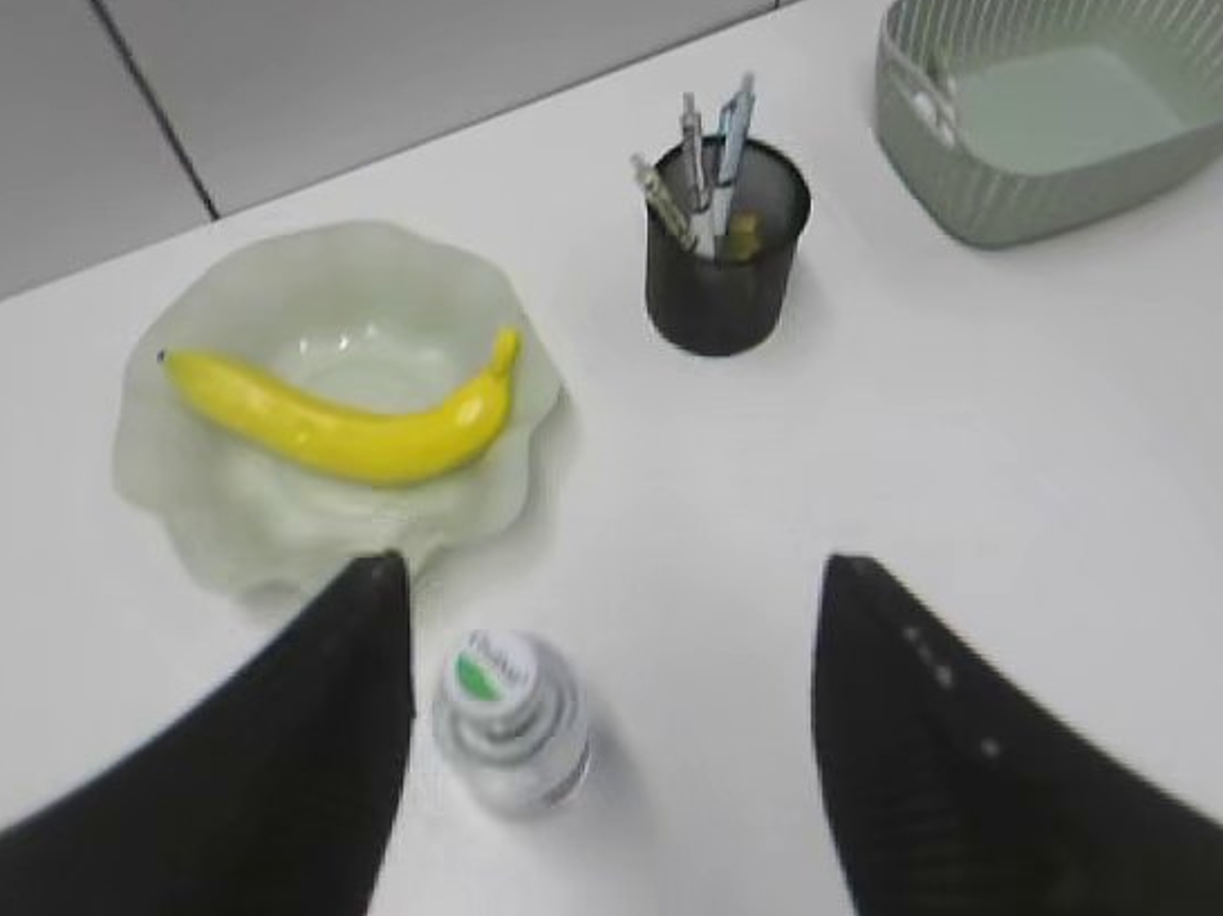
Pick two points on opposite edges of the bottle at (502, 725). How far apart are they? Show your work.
Physical size ~ 5.5 cm
Endpoints: (449, 761), (576, 677)
Size in the image = sqrt((576 - 449)**2 + (761 - 677)**2) = 152 px
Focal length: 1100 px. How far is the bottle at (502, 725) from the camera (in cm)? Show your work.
Depth = focal length * physical size / size in the image = 1100 * 5.5 / 152 = 39.8 cm
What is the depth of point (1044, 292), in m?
0.632
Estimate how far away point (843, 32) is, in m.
0.740
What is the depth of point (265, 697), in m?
0.087
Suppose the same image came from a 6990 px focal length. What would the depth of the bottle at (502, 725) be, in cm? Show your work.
Depth = focal length * physical size / size in the image = 6990 * 5.5 / 152 = 252.9 cm
